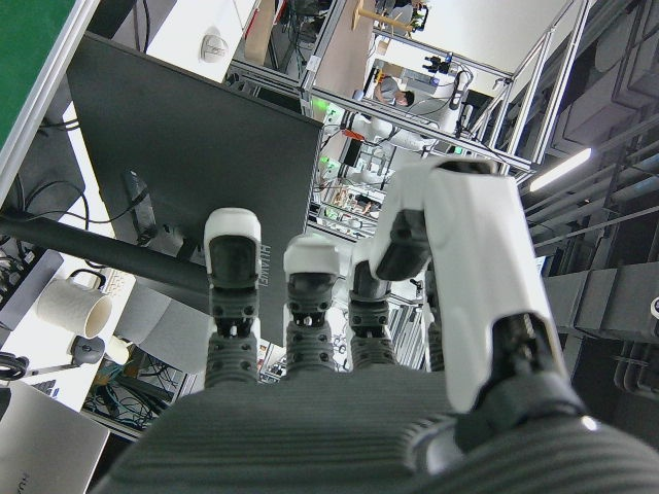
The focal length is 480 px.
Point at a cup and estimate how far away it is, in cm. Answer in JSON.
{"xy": [72, 306], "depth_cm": 82.2}
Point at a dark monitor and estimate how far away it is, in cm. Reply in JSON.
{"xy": [207, 146], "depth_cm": 55.6}
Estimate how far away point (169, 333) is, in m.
1.73
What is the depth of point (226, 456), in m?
0.15
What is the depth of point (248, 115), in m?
0.51
